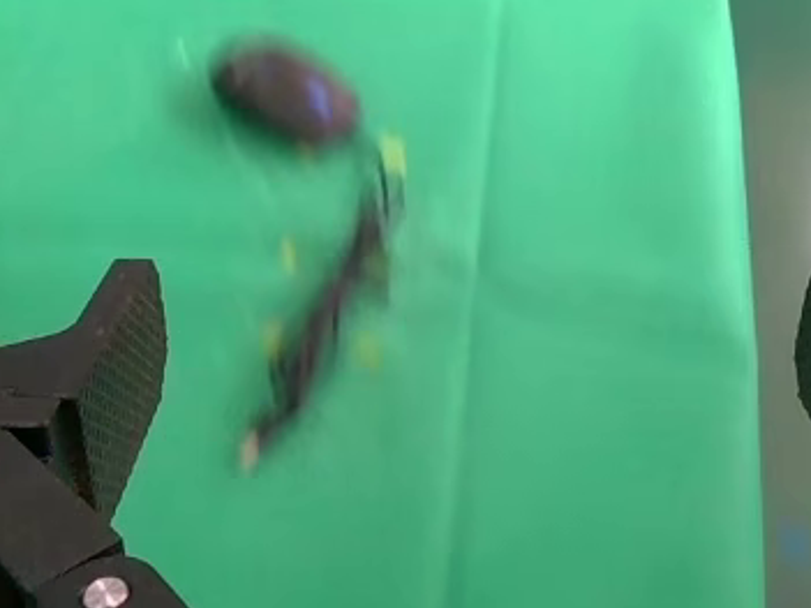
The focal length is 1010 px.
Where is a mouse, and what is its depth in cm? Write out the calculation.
Position in the image: (285, 93)
Endpoints: (216, 58), (356, 129)
Size in the image = sqrt((356 - 216)**2 + (129 - 58)**2) = 157 px
Real size ~ 10.1 cm
Distance from the camera = focal length * real size / size in the image = 1010 * 10.1 / 157 = 65.0 cm
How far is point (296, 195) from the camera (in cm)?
61.4
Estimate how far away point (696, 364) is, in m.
0.54
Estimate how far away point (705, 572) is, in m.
0.47
